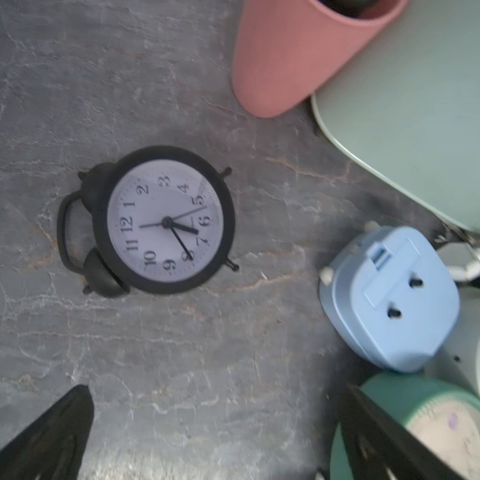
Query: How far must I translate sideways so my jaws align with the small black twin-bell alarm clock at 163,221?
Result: It's 3.4 centimetres left.
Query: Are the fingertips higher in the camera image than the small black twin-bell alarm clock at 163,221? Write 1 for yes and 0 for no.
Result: 0.
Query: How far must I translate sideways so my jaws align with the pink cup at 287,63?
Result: It's 4.2 centimetres right.
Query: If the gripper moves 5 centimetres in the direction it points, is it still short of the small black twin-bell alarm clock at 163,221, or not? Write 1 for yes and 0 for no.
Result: 1
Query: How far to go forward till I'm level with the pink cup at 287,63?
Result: About 12.1 centimetres.
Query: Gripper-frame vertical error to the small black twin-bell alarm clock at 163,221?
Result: Shift 2.1 centimetres up.
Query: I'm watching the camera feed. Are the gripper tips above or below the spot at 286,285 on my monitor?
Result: The gripper tips appear below the spot at 286,285 in the picture.
